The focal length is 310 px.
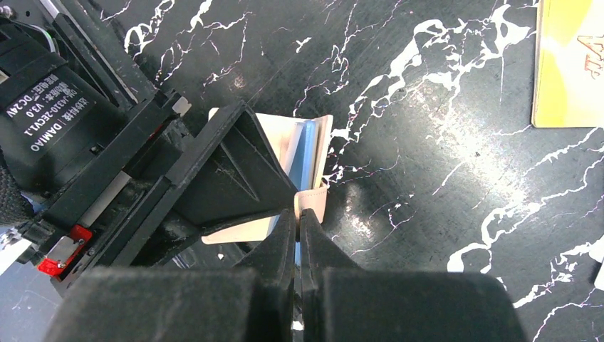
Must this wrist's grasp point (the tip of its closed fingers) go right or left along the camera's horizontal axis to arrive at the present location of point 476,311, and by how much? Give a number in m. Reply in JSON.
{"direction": "right", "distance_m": 0.019}

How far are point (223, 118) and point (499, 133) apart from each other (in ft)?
0.638

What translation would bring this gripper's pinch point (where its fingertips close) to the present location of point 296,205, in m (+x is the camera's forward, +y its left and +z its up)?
(0.007, 0.001, 0.003)

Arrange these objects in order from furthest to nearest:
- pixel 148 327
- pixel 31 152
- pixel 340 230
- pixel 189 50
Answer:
1. pixel 189 50
2. pixel 340 230
3. pixel 31 152
4. pixel 148 327

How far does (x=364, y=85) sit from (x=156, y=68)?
202 millimetres

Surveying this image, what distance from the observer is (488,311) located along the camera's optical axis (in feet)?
0.100

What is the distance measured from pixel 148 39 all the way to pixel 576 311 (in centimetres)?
42.1

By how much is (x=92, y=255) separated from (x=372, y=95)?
0.681ft

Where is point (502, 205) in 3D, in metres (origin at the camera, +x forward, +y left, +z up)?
(0.224, -0.146, -0.023)

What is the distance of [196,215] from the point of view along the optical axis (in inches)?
5.65

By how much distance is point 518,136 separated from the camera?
21.7 centimetres

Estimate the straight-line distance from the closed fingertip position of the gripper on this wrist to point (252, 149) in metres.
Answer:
0.044

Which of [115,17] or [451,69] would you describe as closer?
[451,69]

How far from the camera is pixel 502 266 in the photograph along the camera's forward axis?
22.7 centimetres

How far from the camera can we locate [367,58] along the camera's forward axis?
24.2 centimetres

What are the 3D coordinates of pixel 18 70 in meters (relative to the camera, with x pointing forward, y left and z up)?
(0.119, 0.111, 0.041)

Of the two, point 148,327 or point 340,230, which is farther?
point 340,230

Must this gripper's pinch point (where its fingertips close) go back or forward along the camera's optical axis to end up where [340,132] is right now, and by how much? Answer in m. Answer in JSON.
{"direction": "forward", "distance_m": 0.104}

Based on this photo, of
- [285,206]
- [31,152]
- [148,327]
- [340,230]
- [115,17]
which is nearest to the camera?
[148,327]

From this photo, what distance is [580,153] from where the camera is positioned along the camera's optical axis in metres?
0.208

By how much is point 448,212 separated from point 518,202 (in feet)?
0.157

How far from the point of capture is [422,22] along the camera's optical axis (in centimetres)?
22.9

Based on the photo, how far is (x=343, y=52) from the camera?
0.811 ft

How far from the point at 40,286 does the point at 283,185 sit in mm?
388

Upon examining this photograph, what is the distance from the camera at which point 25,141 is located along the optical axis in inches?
4.72

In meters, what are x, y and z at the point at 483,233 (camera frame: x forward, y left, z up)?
(0.229, -0.136, -0.044)

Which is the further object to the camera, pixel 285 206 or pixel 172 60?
pixel 172 60
